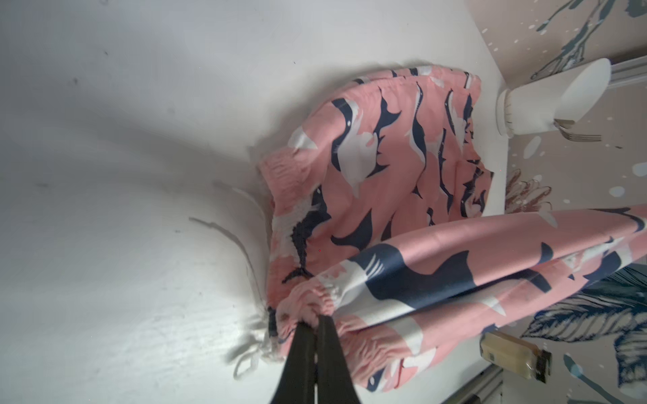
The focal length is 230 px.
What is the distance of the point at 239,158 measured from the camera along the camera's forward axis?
0.561 ft

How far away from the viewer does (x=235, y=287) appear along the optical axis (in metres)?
0.170

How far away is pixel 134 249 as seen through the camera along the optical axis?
13.4cm

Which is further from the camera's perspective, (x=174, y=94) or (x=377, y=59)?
(x=377, y=59)

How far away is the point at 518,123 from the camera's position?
0.545 metres

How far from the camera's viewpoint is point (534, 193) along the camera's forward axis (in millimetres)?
628

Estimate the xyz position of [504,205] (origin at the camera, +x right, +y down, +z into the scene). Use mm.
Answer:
(547, 20, 673)

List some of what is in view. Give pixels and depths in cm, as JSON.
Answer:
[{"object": "white drawstring", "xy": [254, 349], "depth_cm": 18.0}]

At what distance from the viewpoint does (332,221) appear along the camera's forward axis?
0.214 metres

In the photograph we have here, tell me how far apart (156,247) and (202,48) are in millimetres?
127

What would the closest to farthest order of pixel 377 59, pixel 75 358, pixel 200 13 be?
pixel 75 358
pixel 200 13
pixel 377 59

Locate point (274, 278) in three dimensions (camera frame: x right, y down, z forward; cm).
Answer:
(-3.4, 5.5, 16.6)

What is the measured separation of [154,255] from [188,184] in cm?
4.5

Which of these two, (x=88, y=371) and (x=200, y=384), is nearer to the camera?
(x=88, y=371)

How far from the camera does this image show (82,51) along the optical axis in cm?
11.9

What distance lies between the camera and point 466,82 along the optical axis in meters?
0.399

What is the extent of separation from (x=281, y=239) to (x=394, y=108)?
208 millimetres

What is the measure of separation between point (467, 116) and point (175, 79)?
0.471 meters
